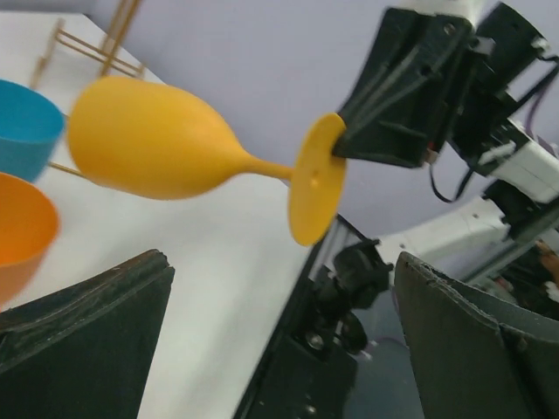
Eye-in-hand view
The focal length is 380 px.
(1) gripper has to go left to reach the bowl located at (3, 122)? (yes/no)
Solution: Yes.
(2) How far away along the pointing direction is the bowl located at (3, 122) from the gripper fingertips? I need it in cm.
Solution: 20.0
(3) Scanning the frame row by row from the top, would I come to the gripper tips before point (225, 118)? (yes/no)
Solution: No.
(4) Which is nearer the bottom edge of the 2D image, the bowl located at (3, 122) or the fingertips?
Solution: The fingertips.
